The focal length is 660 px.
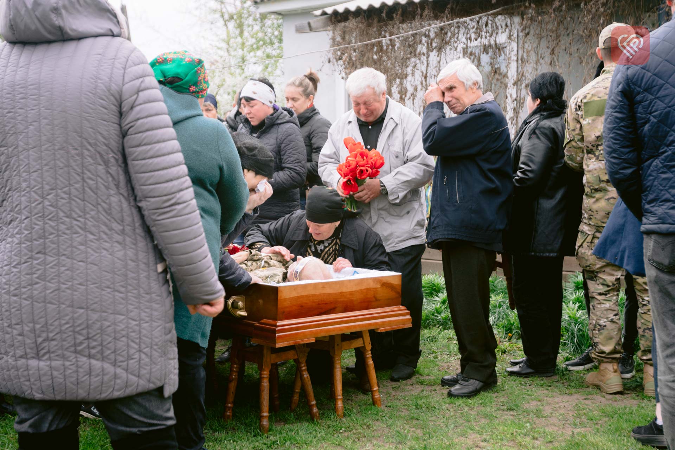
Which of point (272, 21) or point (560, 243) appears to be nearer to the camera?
point (560, 243)

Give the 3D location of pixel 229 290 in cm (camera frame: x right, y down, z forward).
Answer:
(-58, 35, 354)

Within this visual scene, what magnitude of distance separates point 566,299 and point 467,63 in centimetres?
275

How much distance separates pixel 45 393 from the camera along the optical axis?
75.6 inches

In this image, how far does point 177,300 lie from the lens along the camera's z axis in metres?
2.75

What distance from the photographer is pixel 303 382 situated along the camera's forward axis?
3889 millimetres

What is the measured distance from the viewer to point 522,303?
478 centimetres

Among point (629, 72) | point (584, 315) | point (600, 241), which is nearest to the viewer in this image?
point (629, 72)

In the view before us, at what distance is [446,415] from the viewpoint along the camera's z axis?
3963 mm

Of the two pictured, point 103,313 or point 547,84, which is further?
point 547,84

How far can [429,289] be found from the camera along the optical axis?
6883mm

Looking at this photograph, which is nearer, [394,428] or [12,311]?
[12,311]

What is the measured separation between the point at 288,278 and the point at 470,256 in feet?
3.91

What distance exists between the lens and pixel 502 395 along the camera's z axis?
4.31 m

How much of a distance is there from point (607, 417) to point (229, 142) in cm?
274

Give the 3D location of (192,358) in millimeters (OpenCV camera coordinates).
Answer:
(-625, 578, 2854)

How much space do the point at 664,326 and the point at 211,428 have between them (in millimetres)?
2405

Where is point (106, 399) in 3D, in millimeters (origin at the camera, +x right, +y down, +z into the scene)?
(-681, 513, 1944)

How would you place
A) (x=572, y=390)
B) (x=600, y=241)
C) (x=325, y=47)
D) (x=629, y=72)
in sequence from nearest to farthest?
(x=629, y=72) → (x=600, y=241) → (x=572, y=390) → (x=325, y=47)

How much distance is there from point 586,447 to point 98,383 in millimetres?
2560

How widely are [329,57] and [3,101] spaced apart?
8283mm

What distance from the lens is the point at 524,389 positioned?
446cm

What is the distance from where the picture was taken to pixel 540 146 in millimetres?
4504
